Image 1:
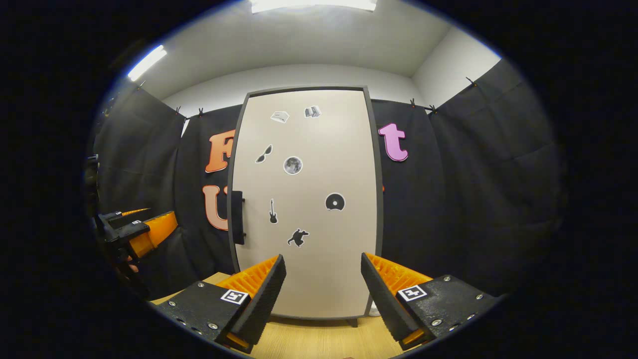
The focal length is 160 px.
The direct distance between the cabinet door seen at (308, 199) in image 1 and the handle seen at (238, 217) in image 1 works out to 18 cm.
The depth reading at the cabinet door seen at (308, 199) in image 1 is 38 cm.
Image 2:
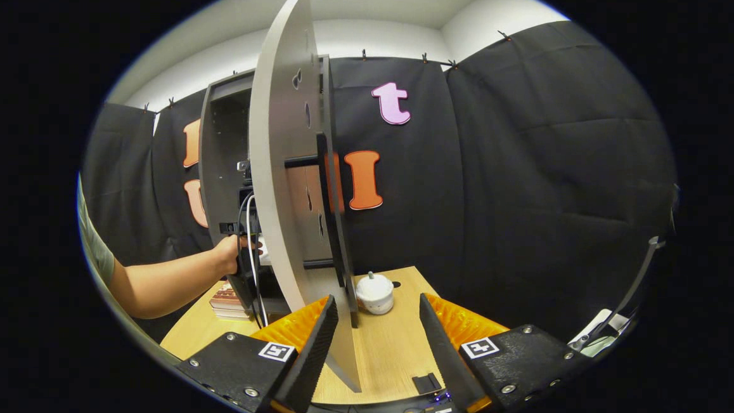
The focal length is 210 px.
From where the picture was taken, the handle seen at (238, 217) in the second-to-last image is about 35 cm away.
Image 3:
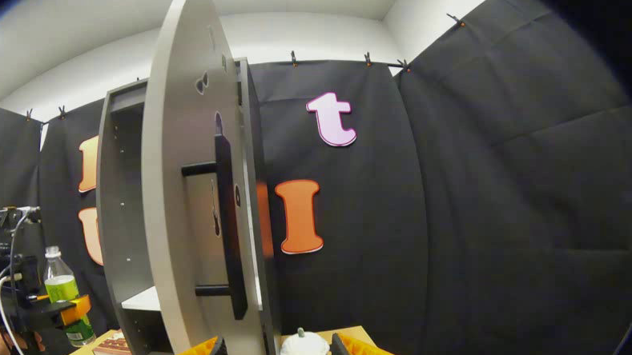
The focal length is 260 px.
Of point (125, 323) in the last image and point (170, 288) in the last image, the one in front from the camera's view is point (170, 288) in the last image.
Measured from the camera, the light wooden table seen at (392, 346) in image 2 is 38 cm away.
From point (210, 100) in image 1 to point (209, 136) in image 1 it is 103 cm.
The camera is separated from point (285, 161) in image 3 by 75 cm.
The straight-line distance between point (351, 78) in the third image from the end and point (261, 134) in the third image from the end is 196 cm.
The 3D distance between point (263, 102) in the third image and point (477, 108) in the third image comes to 66 cm.
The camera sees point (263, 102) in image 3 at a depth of 79 cm.
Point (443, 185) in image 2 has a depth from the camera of 76 cm.
